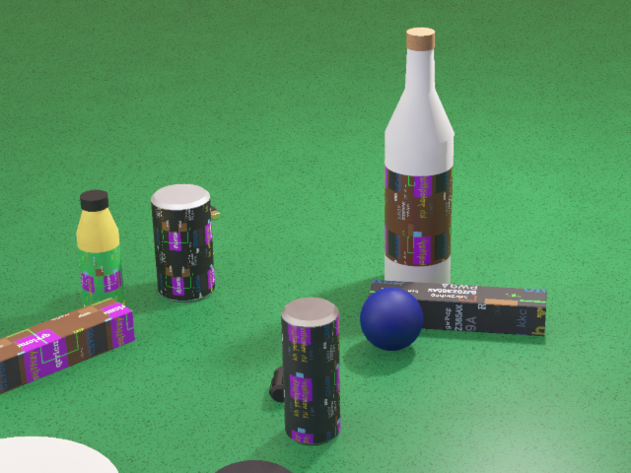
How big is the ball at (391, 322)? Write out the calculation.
Actual span ~ 6.4 cm
Edges: (391, 288), (391, 350)
Span in pixels = 350 - 288 = 62 px
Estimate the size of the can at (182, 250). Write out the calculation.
Actual span ~ 13.4 cm
Edges: (179, 184), (186, 302)
Span in pixels = sqrt((186 - 179)**2 + (302 - 184)**2) = 118 px
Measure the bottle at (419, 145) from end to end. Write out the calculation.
Actual span ~ 28.7 cm
Edges: (419, 28), (419, 282)
Span in pixels = 282 - 28 = 254 px
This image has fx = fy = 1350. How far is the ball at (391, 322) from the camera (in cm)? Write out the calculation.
Depth = focal length * actual span / span in pixels = 1350 * 6.4 / 62 = 139.4 cm
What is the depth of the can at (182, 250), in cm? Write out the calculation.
Depth = focal length * actual span / span in pixels = 1350 * 13.4 / 118 = 153.3 cm
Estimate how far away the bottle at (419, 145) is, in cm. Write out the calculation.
Depth = focal length * actual span / span in pixels = 1350 * 28.7 / 254 = 152.5 cm
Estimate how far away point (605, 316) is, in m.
1.48
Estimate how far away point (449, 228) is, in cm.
151.7
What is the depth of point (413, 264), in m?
1.51
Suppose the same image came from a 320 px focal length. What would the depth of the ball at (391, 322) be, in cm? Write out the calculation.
Depth = focal length * actual span / span in pixels = 320 * 6.4 / 62 = 33.0 cm
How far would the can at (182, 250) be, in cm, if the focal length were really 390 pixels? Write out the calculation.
Depth = focal length * actual span / span in pixels = 390 * 13.4 / 118 = 44.3 cm
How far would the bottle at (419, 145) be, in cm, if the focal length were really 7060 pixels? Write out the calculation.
Depth = focal length * actual span / span in pixels = 7060 * 28.7 / 254 = 797.7 cm
